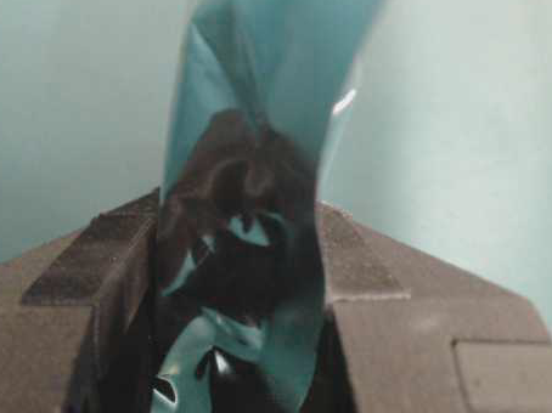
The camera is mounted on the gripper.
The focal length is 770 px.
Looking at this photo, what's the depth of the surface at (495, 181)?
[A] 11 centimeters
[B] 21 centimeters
B

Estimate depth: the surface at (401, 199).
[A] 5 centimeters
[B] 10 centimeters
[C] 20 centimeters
C

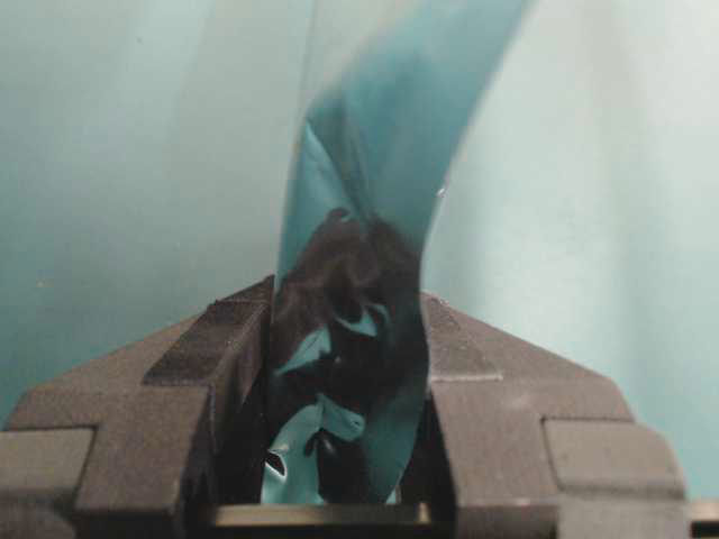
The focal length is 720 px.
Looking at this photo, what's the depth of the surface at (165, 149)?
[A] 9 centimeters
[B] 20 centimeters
B

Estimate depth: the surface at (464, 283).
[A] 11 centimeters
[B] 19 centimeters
B

